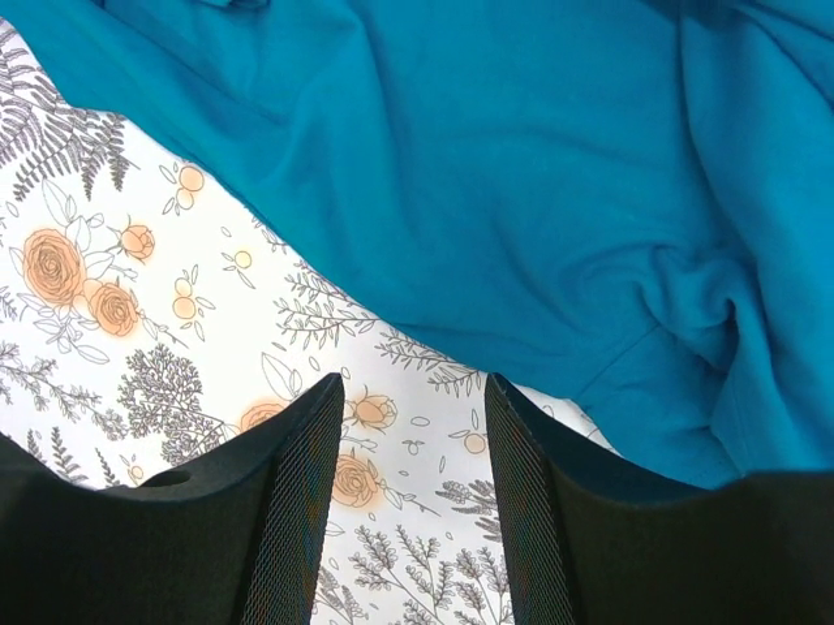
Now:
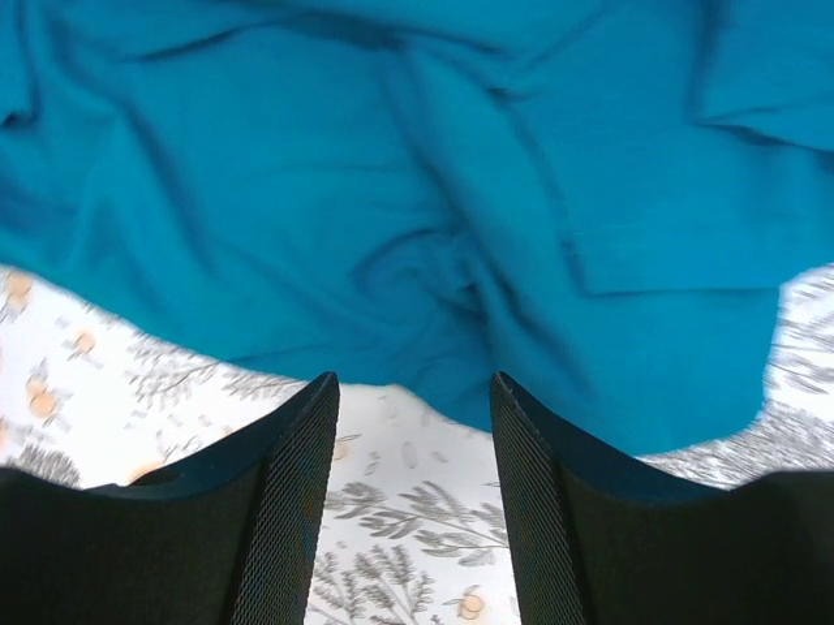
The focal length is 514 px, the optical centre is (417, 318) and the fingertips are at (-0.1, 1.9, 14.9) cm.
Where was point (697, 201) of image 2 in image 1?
out of view
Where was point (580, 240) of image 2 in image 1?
out of view
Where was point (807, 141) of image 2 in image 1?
out of view
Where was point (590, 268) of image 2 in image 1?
out of view
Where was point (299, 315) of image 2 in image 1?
[489, 299]
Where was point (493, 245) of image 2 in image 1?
[777, 292]
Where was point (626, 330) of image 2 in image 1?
out of view
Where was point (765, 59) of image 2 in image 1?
out of view
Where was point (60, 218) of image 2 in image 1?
[267, 126]
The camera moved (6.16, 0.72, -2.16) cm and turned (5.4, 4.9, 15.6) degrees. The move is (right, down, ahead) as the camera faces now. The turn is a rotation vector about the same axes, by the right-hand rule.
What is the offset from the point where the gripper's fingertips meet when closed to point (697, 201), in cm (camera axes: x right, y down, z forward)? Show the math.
Same point in image 1: out of view, so can't triangulate
Depth by eye ~ 16.9 cm
Right of the camera = (x - centre x) * depth / focal length = (697 - 417) * 16.9 / 514 = 9.2 cm
Down from the camera = (y - centre y) * depth / focal length = (201 - 318) * 16.9 / 514 = -3.8 cm
From the fingertips = (right, down, depth) - fingertips = (9.2, -3.8, 16.9) - (-0.1, 1.9, 14.9) = (9.3, -5.7, 2.0) cm
Would the fingertips close on that exact spot? no
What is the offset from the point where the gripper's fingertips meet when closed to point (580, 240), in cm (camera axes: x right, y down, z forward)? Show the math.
Same point in image 1: out of view, so can't triangulate
Depth by eye ~ 16.6 cm
Right of the camera = (x - centre x) * depth / focal length = (580 - 417) * 16.6 / 514 = 5.3 cm
Down from the camera = (y - centre y) * depth / focal length = (240 - 318) * 16.6 / 514 = -2.5 cm
From the fingertips = (right, down, depth) - fingertips = (5.3, -2.5, 16.6) - (-0.1, 1.9, 14.9) = (5.4, -4.4, 1.7) cm
Would the fingertips close on that exact spot? no
